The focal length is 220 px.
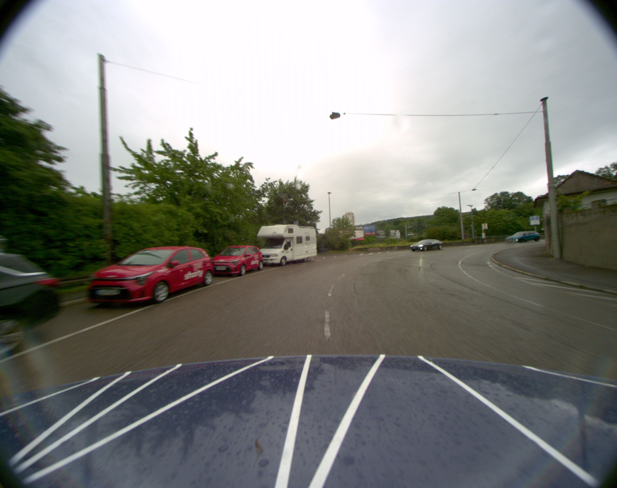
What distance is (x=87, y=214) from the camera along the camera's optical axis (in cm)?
855

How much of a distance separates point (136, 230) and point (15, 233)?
3.31 meters

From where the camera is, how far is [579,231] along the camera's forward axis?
38.8 feet

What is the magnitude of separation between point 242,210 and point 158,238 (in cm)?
662

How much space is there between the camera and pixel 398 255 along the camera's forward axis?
89.7 feet

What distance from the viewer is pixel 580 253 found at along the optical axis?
1168cm

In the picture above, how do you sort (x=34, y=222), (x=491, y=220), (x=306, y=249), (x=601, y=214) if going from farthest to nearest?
(x=491, y=220), (x=306, y=249), (x=601, y=214), (x=34, y=222)

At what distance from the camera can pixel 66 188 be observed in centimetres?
746

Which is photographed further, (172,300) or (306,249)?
(306,249)

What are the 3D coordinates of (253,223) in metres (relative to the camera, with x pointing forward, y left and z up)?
(22.87, 5.98, 2.45)

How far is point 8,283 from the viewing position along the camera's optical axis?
10.1 feet

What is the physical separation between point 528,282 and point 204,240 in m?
18.5

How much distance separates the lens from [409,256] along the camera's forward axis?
25.5m

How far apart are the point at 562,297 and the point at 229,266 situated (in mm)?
12518

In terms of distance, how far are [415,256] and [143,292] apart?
85.0 feet

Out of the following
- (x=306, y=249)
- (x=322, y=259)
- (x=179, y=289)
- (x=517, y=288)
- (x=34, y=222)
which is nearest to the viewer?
(x=179, y=289)

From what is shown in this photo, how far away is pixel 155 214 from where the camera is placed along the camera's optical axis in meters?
11.2

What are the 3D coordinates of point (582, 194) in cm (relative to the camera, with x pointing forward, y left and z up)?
(1467, -1847, 350)

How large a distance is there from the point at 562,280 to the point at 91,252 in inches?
770

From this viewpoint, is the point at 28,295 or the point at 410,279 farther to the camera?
the point at 410,279

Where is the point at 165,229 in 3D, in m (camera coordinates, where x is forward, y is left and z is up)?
(10.95, 7.30, 0.83)

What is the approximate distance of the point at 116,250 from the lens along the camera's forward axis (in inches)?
349

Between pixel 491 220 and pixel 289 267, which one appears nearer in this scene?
pixel 289 267
